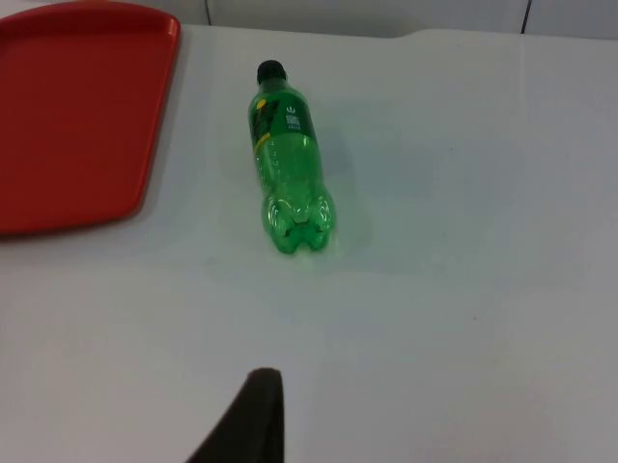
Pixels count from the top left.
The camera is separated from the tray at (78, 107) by 646 millimeters.
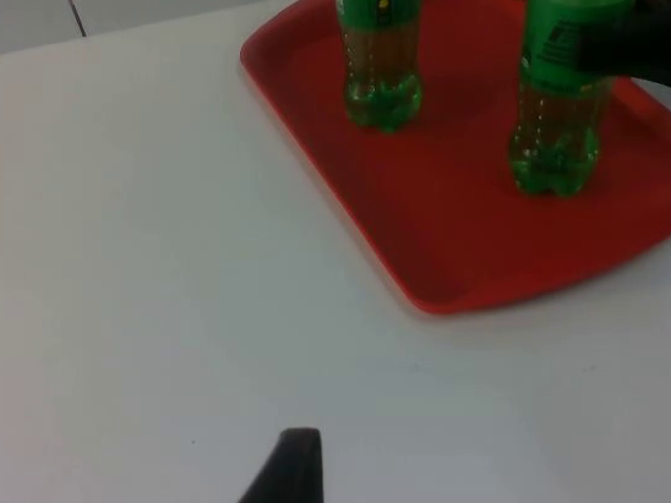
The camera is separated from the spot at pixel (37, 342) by 489 millimeters.
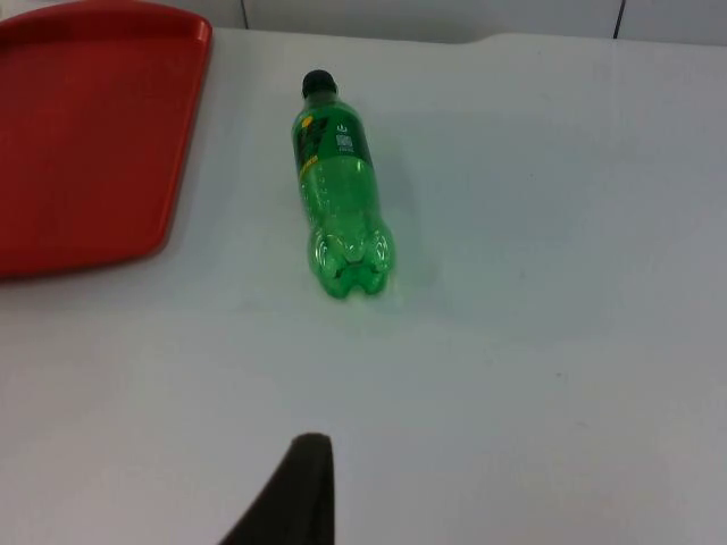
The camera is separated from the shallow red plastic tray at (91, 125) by 646 millimeters.
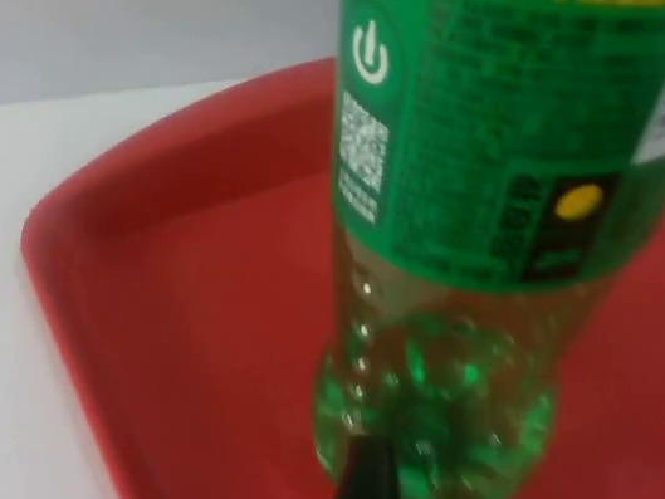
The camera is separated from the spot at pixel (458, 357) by 144 millimeters.
